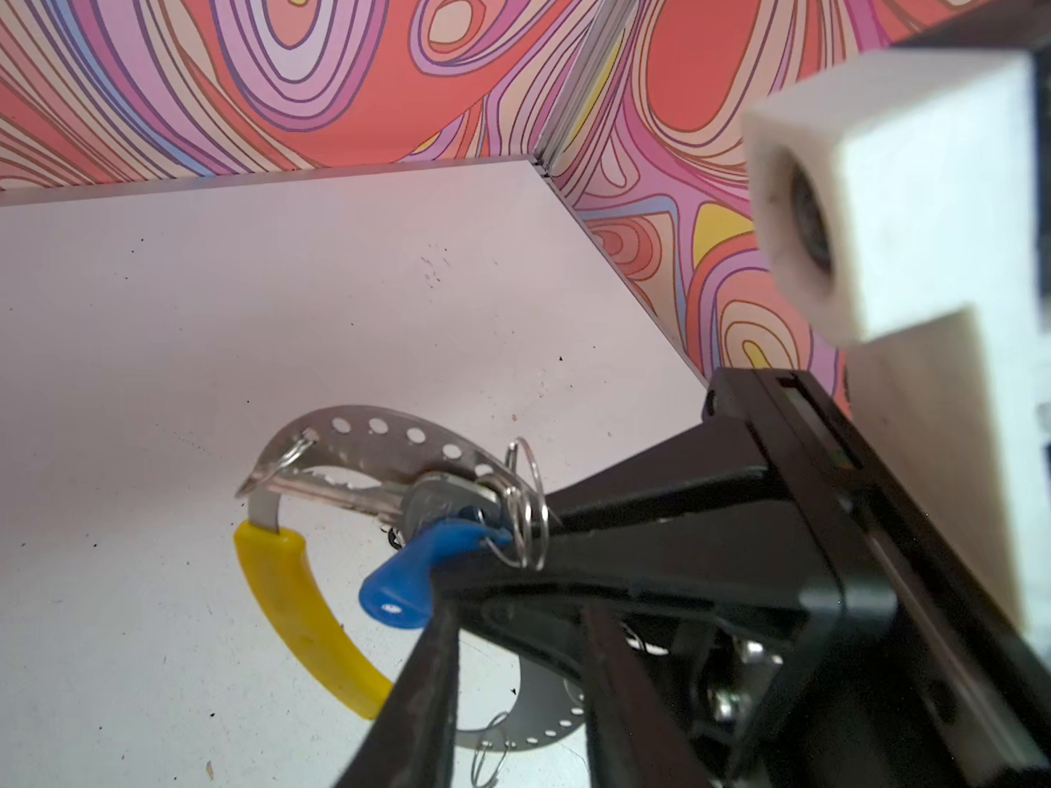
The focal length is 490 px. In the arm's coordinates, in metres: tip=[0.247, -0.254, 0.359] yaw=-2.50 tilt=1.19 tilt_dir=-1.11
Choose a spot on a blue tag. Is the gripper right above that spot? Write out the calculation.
Blue tag: at (394, 595)
Spot straight below the gripper: (311, 745)
Offset right in the picture ≈ -0.018 m (as if seen from straight overhead; perspective puts the point's pixel right of the landing spot)
Offset up in the picture ≈ 0.014 m
Picture right, in the arm's axes = (cos(yaw), sin(yaw)) = (cos(-2.50), sin(-2.50)) = (-0.801, -0.598)
Picture up, in the arm's axes = (-sin(yaw), cos(yaw)) = (0.598, -0.801)
Move = offset right × picture right + offset up × picture up = -0.018 × (-0.801, -0.598) + 0.014 × (0.598, -0.801) = (0.023, 0.000) m
Goal = tip + move = (0.247, -0.254) + (0.023, 0.000) = (0.270, -0.254) m
Distance to move = √(0.023² + 0.000²) = 0.023 m
Lined up (within 0.02 m)? 0.023 ≥ 0.02, so no
